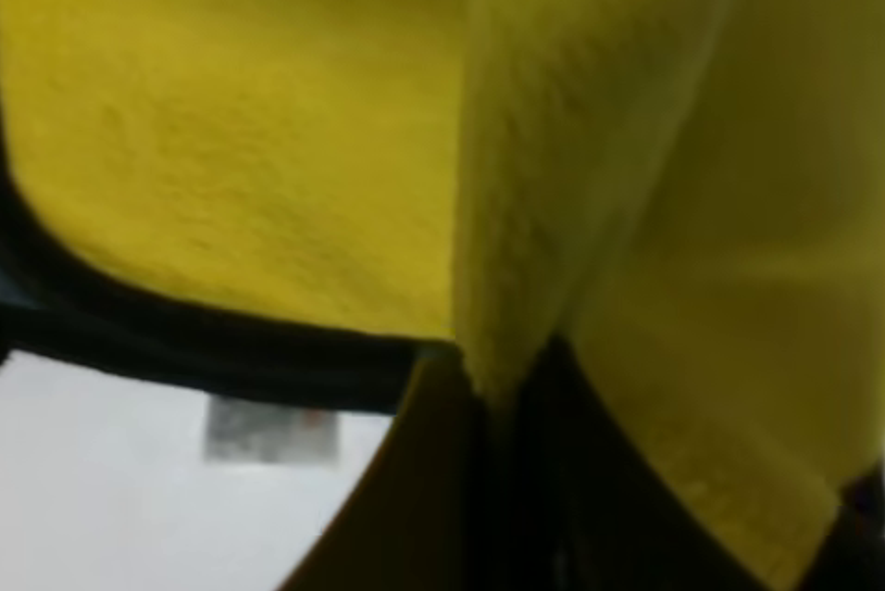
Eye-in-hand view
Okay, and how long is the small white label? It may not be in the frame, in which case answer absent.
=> 25mm
